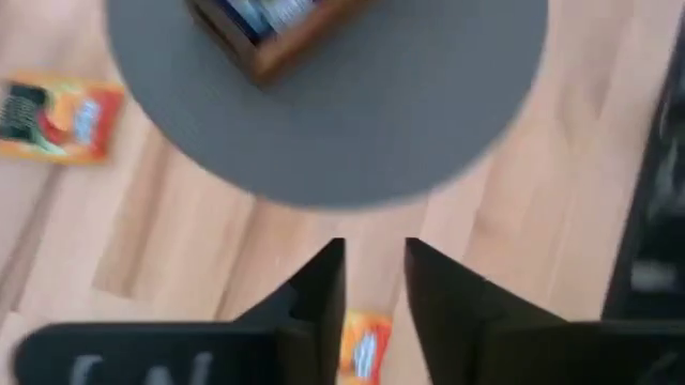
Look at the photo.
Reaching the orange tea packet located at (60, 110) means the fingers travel 21.9 cm to the left, 2.8 cm up and 15.9 cm forward.
